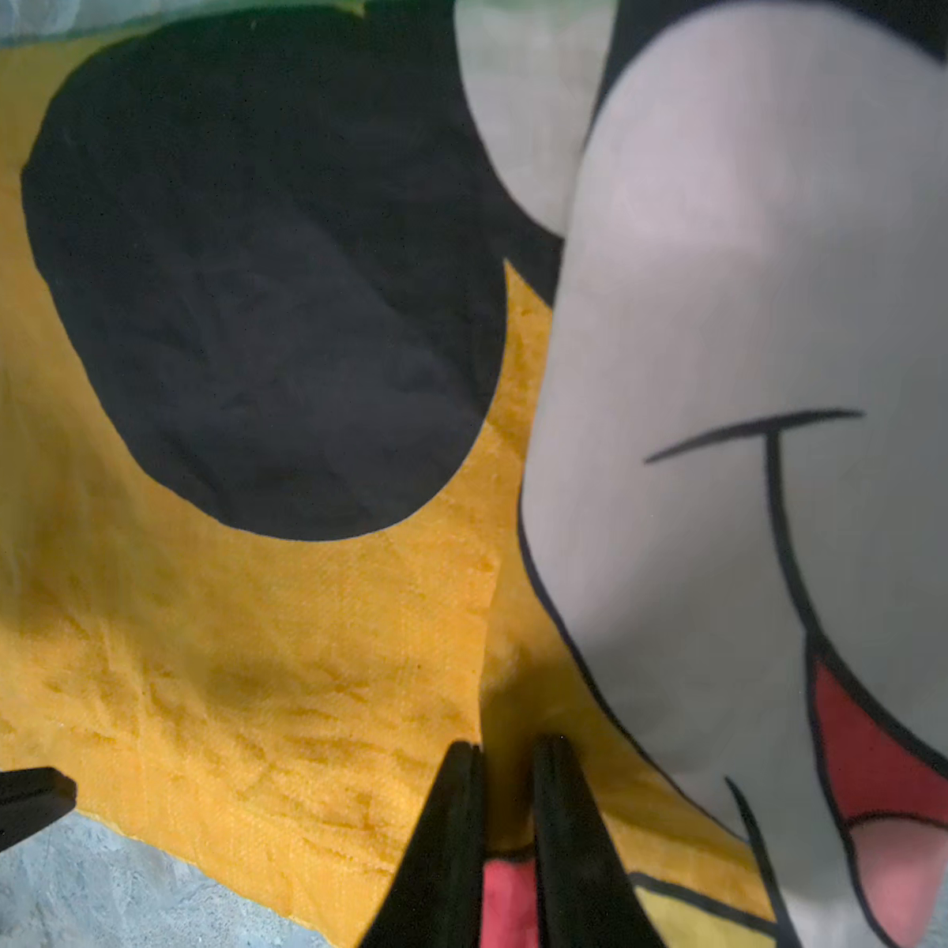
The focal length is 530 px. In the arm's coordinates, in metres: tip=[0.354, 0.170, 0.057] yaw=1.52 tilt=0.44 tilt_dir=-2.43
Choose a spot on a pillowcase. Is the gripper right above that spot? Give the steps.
Pillowcase: pixel (216, 657)
Spot straight below the gripper: (495, 763)
Gap right in the picture ~ -0.105 m
Gap up in the picture ~ -0.016 m (measured in the arm's xy plane; from this camera angle, the point appears above the landing spot)
Picture right, in the arm's axes = (cos(yaw), sin(yaw)) = (cos(1.52), sin(1.52)) = (0.051, 0.999)
Picture up, in the arm's axes = (-sin(yaw), cos(yaw)) = (-0.999, 0.051)
Move = gap right * picture right + gap up * picture up = -0.105 * (0.051, 0.999) + (-0.016) * (-0.999, 0.051) = (0.011, -0.106) m
Target = tip + move = (0.354, 0.170) + (0.011, -0.106) = (0.365, 0.064) m
Length of the move = sqrt(0.011**2 + (-0.106)**2) = 0.107 m
Lined up (within 0.02 m)? 0.107 >= 0.02, so no
